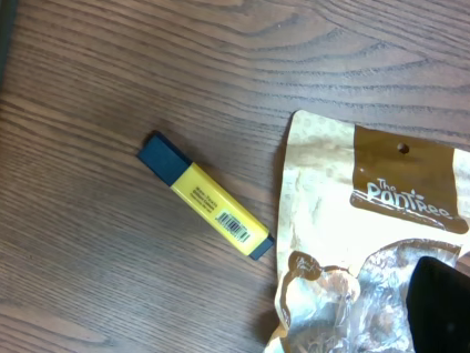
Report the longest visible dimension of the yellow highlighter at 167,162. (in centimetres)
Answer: 11.3 centimetres
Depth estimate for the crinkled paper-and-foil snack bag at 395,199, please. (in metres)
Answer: 0.224 metres
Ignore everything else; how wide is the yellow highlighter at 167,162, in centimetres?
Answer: 2.4 centimetres
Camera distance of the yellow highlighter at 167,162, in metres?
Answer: 0.251 metres
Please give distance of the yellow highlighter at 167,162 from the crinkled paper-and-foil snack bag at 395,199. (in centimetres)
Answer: 14.8 centimetres
